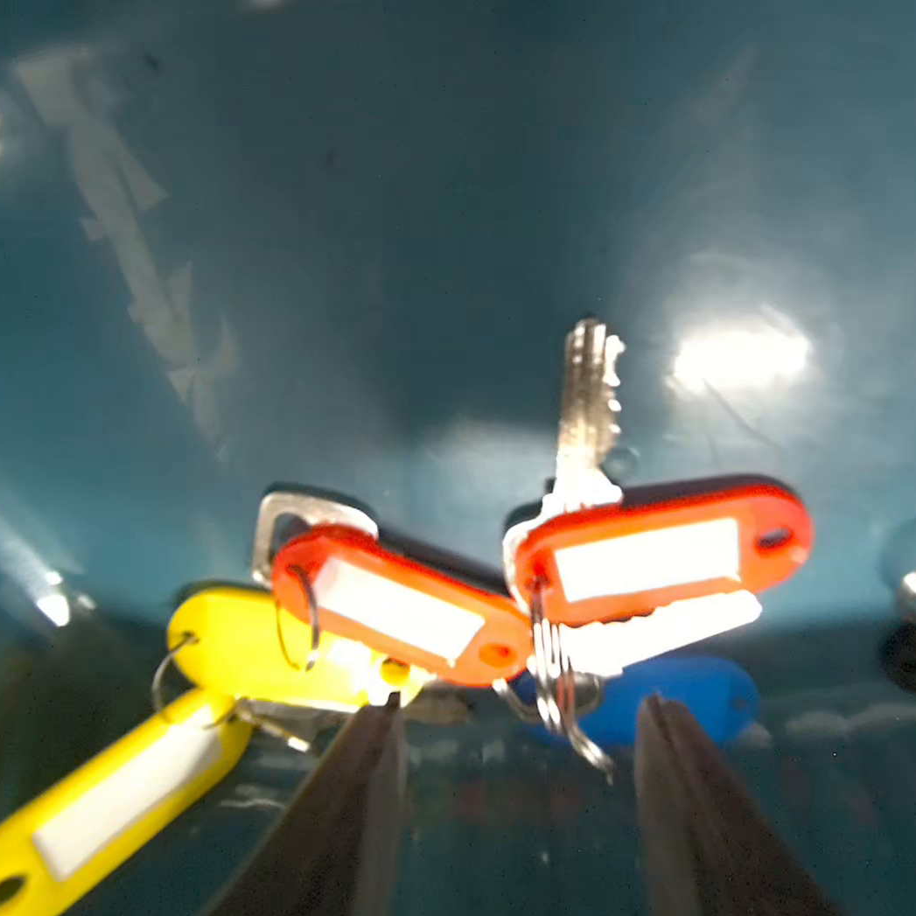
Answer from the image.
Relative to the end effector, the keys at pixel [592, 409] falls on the right.
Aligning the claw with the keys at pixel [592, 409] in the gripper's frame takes 1.5 centimeters right and 4.5 centimeters up.
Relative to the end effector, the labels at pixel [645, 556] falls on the right.
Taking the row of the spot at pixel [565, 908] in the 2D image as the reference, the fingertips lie above it.
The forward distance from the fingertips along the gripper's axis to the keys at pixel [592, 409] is 2.4 centimeters.
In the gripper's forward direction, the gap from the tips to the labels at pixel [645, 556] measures 2.3 centimeters.
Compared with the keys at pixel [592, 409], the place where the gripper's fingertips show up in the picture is lower.
